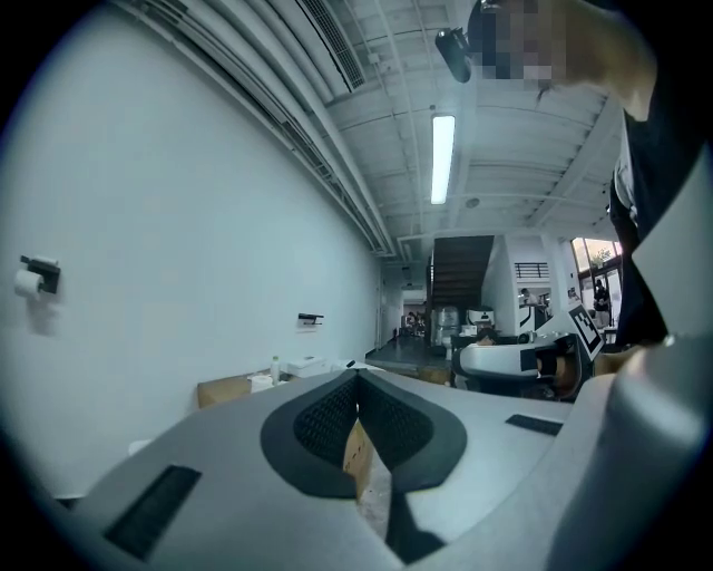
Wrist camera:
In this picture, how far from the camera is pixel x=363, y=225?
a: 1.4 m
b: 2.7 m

b

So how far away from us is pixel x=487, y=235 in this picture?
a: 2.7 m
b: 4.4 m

a

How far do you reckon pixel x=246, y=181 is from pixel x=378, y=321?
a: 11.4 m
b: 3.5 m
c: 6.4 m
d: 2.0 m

b

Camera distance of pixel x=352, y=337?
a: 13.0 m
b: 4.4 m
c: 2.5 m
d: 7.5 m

c

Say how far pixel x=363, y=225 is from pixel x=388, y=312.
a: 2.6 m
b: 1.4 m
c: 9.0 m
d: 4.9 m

a

